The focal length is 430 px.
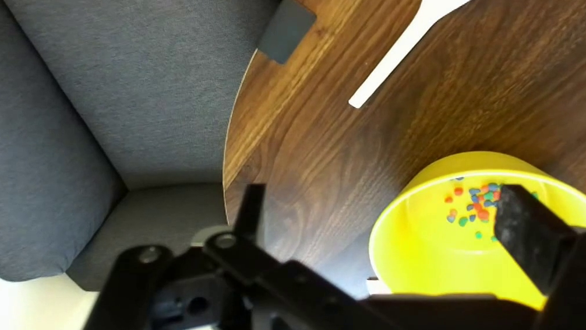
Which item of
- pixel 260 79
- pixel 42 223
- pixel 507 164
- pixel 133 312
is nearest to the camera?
pixel 133 312

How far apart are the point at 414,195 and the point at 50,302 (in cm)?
145.9

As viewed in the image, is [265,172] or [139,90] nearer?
[265,172]

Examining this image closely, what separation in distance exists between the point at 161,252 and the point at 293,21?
246 millimetres

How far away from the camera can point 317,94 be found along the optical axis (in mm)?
350

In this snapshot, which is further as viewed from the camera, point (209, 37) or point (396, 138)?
point (209, 37)

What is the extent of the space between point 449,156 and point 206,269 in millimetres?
291

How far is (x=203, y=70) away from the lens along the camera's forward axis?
1104 millimetres

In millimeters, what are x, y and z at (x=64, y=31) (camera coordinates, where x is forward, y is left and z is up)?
(1126, 601, 352)

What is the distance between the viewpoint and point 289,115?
36.8 centimetres

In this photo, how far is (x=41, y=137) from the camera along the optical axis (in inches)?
47.63

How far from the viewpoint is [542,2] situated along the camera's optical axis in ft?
0.895

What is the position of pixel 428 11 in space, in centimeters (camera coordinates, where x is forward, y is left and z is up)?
(29.0, -9.3, 10.6)

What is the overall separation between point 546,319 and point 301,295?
0.045 m

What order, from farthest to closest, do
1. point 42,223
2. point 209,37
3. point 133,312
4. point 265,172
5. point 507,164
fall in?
point 42,223 > point 209,37 > point 265,172 > point 507,164 > point 133,312

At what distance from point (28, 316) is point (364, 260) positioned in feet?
4.416

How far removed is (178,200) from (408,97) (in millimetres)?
1117

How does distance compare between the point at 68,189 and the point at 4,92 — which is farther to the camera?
the point at 68,189

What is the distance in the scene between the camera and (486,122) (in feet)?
1.094

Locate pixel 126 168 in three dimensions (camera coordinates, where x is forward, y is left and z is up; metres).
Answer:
(1.408, 0.545, -0.012)

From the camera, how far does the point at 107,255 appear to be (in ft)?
4.525

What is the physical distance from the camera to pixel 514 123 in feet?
1.080

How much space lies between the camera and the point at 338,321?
80 mm
